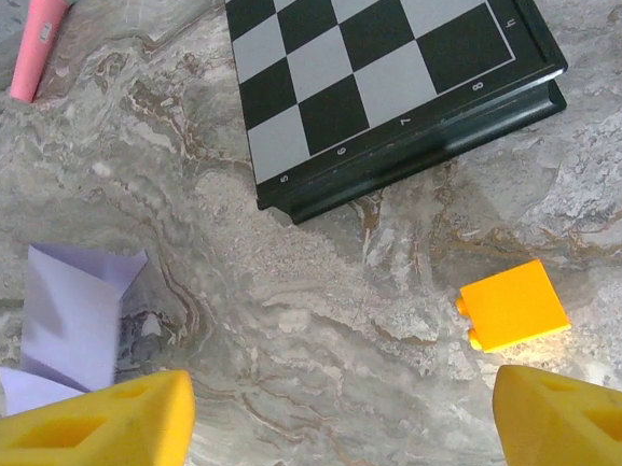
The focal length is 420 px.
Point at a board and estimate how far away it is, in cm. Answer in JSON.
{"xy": [361, 62], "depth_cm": 24.8}
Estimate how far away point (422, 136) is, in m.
0.221
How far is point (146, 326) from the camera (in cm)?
33.5
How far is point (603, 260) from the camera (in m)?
0.205
